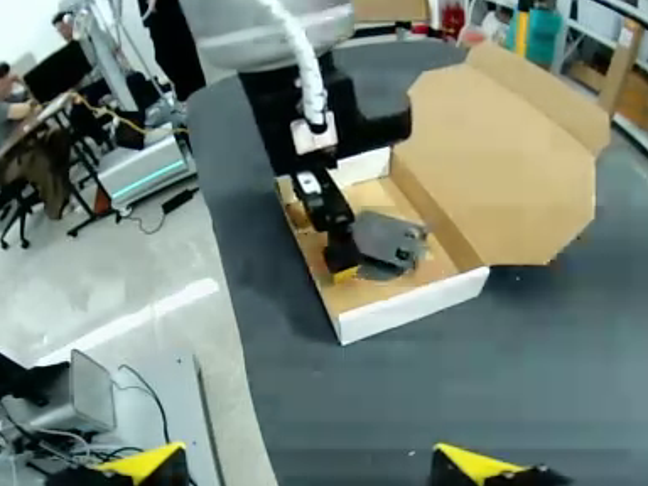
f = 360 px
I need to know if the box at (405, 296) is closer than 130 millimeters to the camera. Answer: no
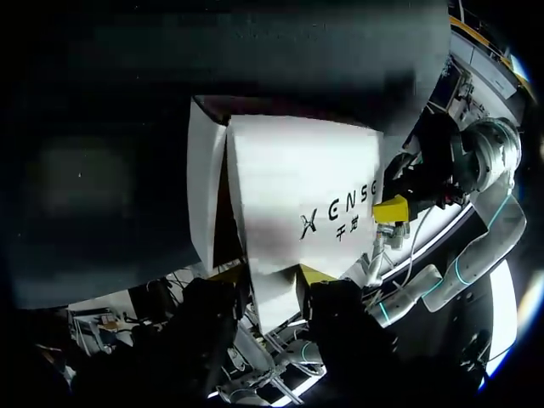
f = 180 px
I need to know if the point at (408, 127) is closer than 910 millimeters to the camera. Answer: yes
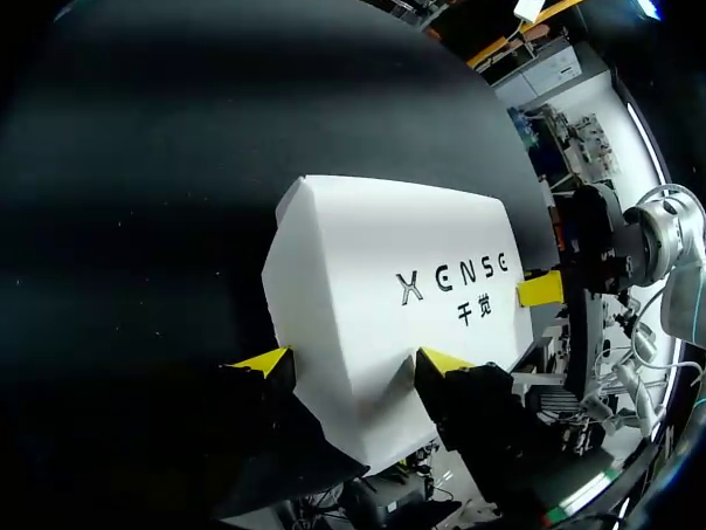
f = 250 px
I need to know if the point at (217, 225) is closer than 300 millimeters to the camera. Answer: yes
